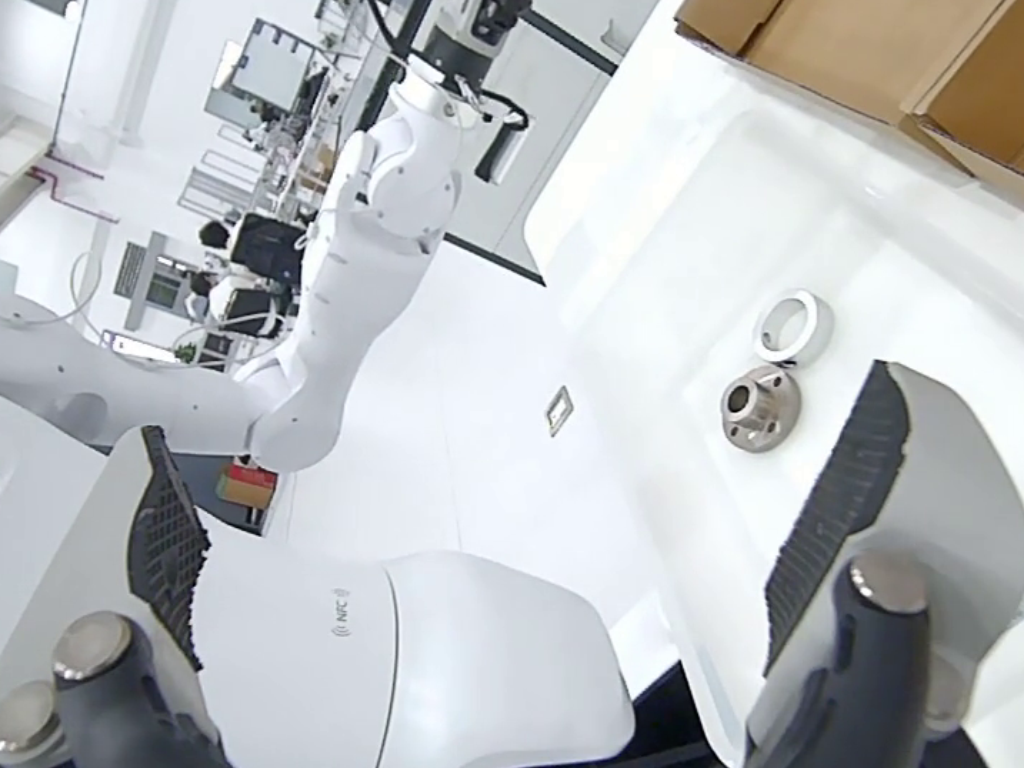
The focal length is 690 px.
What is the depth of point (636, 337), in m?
0.480
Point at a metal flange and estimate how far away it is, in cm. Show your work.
Position in the image: (759, 408)
Opposite edges: (729, 440), (792, 378)
Apparent size = sqrt((792 - 729)**2 + (440 - 378)**2) = 88 px
Real size ~ 5.6 cm
Distance from the camera = focal length * real size / apparent size = 690 * 5.6 / 88 = 43.9 cm
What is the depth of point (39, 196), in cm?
581.6
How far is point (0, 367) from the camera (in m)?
0.525
